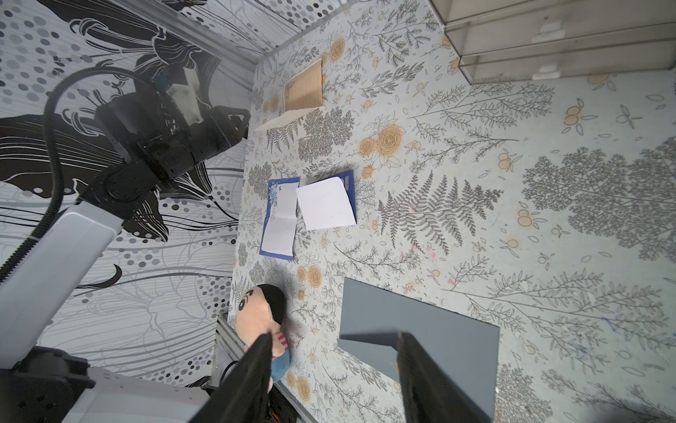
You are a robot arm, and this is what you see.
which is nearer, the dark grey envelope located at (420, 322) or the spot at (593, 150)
The spot at (593, 150).
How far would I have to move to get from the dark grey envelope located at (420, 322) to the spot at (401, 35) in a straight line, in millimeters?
Roughly 384 millimeters.
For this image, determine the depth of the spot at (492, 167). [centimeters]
About 26.5 centimeters from the camera.
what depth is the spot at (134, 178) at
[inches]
Somewhere near 13.3 inches.
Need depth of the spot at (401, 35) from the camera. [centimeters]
That's 35.4 centimeters.
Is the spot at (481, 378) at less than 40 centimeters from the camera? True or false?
True.
